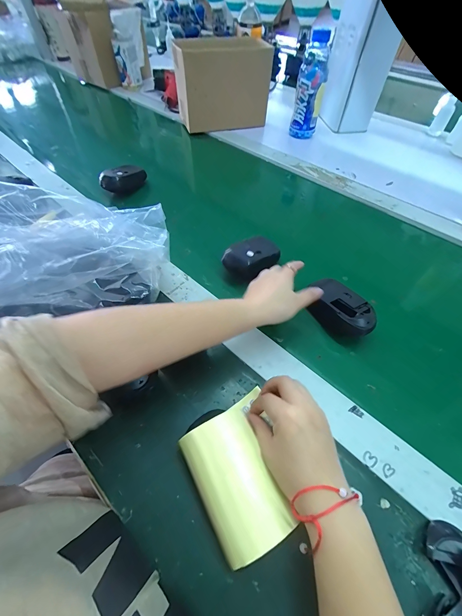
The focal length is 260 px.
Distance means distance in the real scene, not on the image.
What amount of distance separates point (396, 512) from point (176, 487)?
0.692 feet

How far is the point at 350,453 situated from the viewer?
0.912 feet

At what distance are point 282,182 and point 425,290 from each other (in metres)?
0.513

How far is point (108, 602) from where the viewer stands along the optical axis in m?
0.169

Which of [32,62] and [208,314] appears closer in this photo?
[208,314]

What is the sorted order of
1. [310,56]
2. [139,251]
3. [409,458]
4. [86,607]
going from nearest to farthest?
[86,607]
[409,458]
[139,251]
[310,56]

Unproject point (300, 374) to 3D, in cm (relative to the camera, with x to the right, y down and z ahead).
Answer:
(8.5, 8.1, 32.4)

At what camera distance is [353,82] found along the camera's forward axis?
2.165ft

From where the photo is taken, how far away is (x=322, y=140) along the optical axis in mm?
724

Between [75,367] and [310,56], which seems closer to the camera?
[75,367]

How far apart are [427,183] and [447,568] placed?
2.225 ft

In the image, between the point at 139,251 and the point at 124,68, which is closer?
the point at 139,251

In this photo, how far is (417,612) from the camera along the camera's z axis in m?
0.211

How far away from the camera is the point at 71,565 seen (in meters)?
0.171

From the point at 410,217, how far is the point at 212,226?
2.198 ft

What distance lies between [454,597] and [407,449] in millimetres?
107

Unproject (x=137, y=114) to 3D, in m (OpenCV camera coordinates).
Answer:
(-0.339, -0.700, 0.955)

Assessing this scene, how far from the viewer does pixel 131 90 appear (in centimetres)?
94.3

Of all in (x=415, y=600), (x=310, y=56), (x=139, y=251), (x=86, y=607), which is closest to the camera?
(x=86, y=607)

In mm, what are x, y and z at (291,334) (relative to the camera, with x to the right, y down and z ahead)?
(95, 42, 411)

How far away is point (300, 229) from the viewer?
3.051ft

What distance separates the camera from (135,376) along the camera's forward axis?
25.8cm

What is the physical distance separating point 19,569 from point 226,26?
171.0 cm
